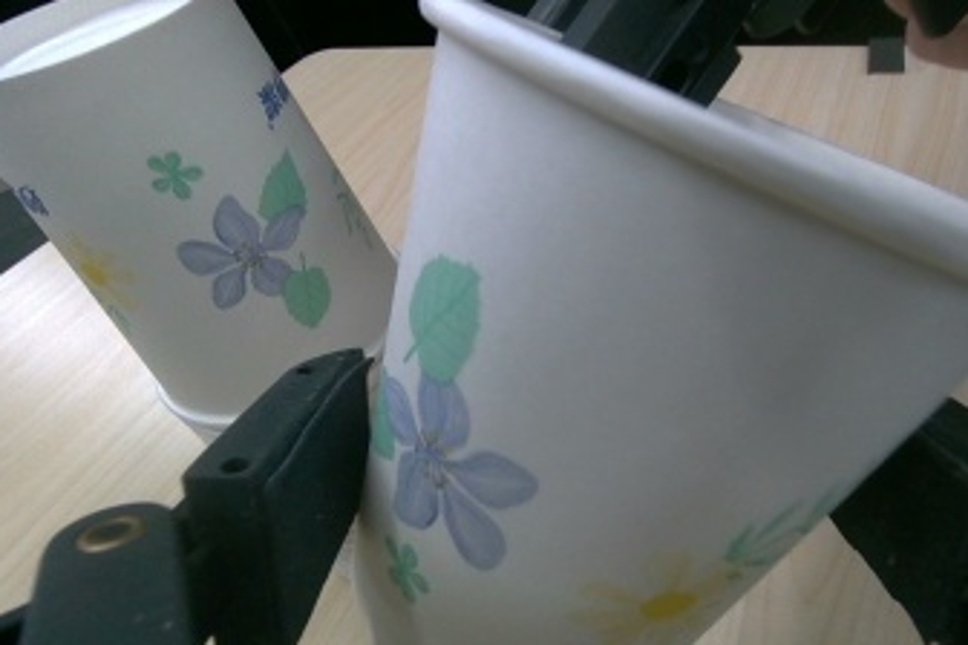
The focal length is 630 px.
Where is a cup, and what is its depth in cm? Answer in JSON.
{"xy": [116, 99], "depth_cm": 10.3}
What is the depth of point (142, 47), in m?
0.10
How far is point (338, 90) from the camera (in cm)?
53.5
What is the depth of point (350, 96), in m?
0.52
